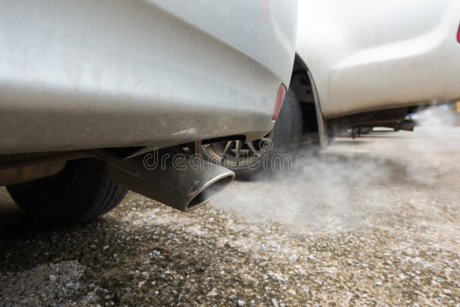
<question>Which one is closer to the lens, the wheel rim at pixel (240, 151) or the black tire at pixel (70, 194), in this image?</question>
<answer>I'd say the black tire.</answer>
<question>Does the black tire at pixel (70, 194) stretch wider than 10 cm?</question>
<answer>yep</answer>
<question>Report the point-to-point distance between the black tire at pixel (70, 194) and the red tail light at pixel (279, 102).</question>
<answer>It's about 63.0 cm.</answer>
